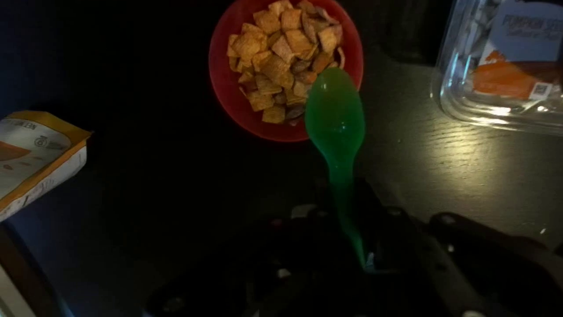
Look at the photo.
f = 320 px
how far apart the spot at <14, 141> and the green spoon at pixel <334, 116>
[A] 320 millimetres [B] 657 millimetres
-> A
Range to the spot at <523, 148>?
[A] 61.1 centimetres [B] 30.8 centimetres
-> B
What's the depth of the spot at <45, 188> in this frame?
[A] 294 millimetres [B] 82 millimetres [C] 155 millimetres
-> A
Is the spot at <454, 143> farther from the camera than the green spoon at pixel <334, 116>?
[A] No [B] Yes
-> B
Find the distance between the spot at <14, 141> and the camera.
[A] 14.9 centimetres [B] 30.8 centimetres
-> B
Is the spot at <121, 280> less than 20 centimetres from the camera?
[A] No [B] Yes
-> A
